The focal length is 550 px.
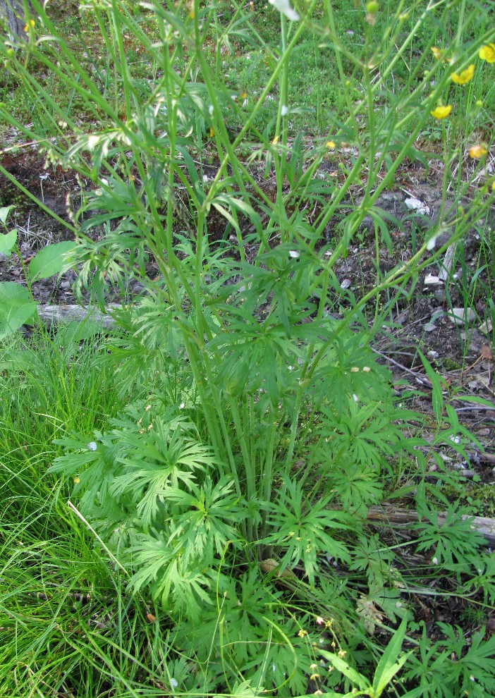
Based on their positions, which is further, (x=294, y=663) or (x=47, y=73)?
(x=47, y=73)

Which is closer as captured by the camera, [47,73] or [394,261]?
[394,261]

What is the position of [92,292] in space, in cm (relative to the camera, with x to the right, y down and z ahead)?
(-41, -15, 143)

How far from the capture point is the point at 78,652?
1610mm

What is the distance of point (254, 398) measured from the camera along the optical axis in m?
2.40

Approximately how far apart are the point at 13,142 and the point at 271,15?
2.34m

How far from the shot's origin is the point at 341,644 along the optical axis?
1.57 metres

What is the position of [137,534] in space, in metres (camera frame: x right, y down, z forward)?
(-0.32, 0.54, 1.61)

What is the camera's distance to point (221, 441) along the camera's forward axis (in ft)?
5.79

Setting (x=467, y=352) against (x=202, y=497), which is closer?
(x=202, y=497)

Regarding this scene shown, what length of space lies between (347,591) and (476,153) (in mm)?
1325

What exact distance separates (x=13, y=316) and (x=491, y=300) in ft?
7.26

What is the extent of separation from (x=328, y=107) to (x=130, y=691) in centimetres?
339

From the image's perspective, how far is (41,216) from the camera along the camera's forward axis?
142 inches

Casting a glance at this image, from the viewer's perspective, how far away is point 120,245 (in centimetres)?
129

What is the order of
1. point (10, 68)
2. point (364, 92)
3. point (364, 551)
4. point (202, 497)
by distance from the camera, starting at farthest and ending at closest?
point (364, 92)
point (364, 551)
point (202, 497)
point (10, 68)

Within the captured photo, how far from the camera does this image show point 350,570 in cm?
184

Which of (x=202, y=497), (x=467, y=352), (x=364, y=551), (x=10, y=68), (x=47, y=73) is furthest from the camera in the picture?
(x=47, y=73)

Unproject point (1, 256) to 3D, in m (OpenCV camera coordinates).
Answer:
(-1.60, -0.60, 3.58)

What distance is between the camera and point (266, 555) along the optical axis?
1847 millimetres

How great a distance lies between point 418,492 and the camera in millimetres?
1886

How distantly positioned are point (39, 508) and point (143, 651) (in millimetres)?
572

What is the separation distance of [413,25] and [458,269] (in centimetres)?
194
